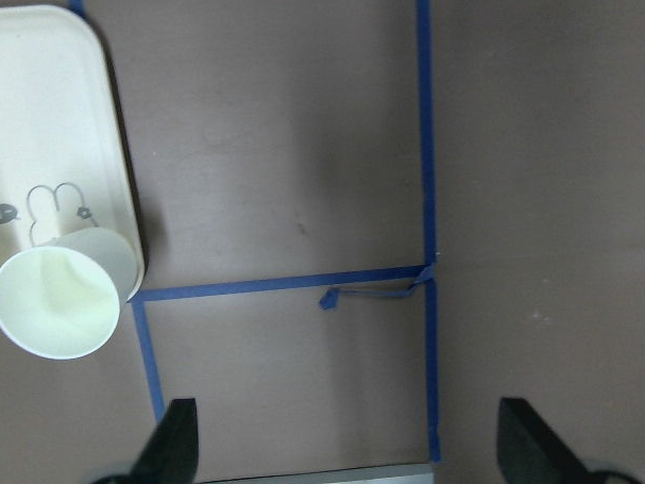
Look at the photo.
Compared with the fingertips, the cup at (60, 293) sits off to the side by 0.20 metres to the left.
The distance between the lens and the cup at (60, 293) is 0.37 metres.
